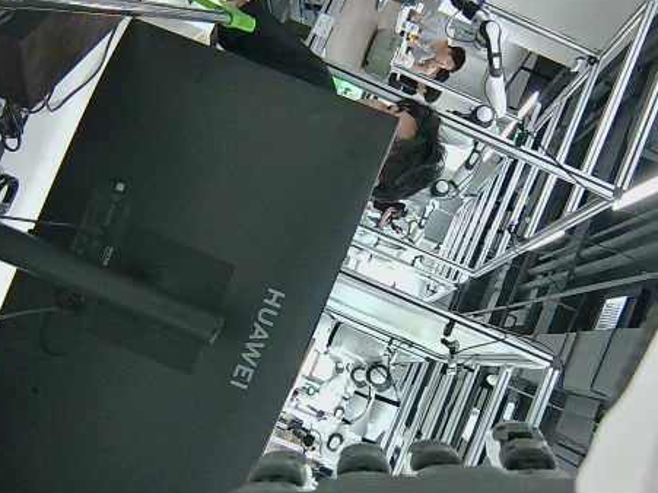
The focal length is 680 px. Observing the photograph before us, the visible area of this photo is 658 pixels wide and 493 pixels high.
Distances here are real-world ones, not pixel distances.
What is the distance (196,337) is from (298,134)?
235 mm

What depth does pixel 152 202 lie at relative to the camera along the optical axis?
2.379 feet

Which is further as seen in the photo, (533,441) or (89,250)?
(89,250)

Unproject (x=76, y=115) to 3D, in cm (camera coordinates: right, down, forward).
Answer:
(-33.5, -17.3, 94.1)

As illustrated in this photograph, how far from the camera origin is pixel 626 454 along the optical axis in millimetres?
73

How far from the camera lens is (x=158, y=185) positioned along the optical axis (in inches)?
28.61

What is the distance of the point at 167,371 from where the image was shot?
2.290ft

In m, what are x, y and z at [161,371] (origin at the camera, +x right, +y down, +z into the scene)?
(-0.171, 0.128, 0.699)

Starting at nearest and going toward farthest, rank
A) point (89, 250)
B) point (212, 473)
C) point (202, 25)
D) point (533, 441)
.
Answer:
point (533, 441)
point (212, 473)
point (89, 250)
point (202, 25)

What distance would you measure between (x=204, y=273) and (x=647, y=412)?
25.69 inches

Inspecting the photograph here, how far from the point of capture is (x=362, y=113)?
711 millimetres

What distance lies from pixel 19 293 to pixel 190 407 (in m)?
0.220

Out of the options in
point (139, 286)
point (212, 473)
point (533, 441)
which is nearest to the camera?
point (533, 441)

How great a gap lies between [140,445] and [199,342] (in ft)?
0.490

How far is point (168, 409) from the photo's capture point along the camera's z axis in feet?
2.280

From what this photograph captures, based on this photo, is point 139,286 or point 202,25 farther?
point 202,25

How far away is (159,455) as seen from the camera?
0.694 meters

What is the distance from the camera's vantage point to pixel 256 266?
2.298 feet

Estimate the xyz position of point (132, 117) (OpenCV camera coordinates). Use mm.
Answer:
(-208, -136, 746)

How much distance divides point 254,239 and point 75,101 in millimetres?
372

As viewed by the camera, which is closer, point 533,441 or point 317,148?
point 533,441

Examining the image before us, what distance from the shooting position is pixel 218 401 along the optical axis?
2.263 ft

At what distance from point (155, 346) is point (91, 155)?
0.216 metres
